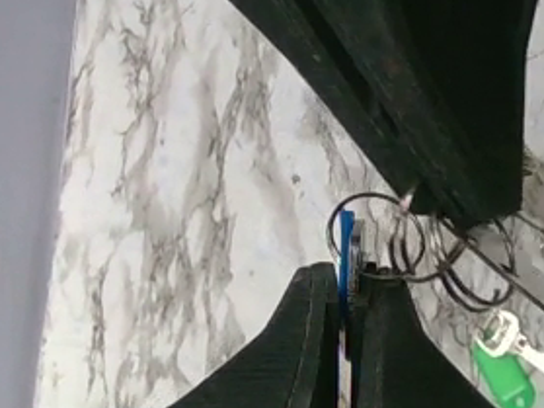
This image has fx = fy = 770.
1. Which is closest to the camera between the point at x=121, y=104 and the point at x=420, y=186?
the point at x=420, y=186
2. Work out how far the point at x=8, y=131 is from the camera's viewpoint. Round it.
28 in
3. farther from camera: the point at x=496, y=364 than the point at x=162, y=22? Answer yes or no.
no
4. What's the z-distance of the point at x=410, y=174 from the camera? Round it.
5 in
